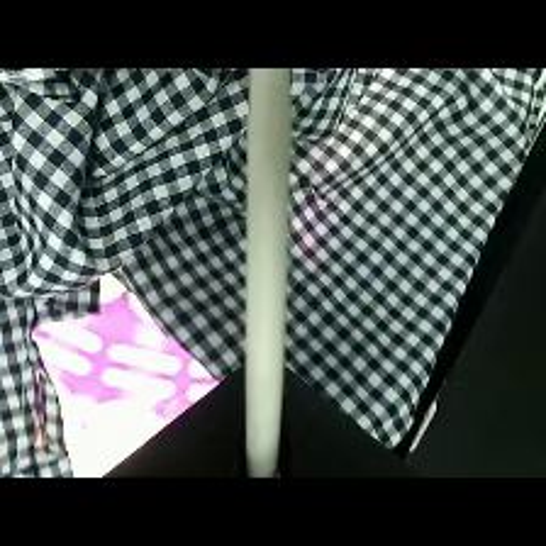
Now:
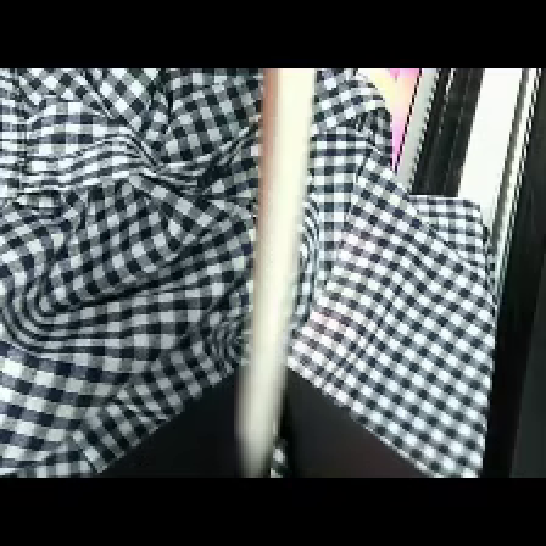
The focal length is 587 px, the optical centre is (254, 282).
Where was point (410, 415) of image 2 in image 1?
[417, 199]
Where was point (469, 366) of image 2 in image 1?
[488, 166]
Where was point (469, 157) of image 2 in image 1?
out of view
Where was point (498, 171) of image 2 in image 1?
out of view
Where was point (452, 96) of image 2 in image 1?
out of view
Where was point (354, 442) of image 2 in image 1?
on the gripper
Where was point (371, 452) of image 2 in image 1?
on the gripper
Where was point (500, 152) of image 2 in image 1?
out of view
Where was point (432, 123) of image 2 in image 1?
out of view
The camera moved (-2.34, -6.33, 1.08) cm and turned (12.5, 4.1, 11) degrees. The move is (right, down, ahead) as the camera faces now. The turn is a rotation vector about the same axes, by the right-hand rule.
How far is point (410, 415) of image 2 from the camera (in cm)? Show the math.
Same point in image 1: (417, 199)
Lens distortion: small
Without the rotation = (417, 199) rotated by (-12.5, -4.1, -11) degrees = (365, 302)
Parallax in y = 302 - 415 = -113 px
Pixels from centre = 302 - 282 = 20 px
Depth = (focal length * move down - pixels from centre * move ahead) / parallax = (587 * (-6.33) - 20 * 1.08) / (-113) = (-3715.71 - 21.6) / (-113) = -3737.31 / (-113) = 33.1 cm
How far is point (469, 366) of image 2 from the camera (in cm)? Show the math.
Same point in image 1: (488, 166)
Lens distortion: small
Without the rotation = (488, 166) rotated by (-12.5, -4.1, -11) degrees = (422, 260)
Parallax in y = 260 - 366 = -106 px
Pixels from centre = 260 - 282 = -22 px
Depth = (focal length * move down - pixels from centre * move ahead) / parallax = (587 * (-6.33) - (-22) * 1.08) / (-106) = (-3715.71 - (-23.76)) / (-106) = -3691.95 / (-106) = 34.8 cm
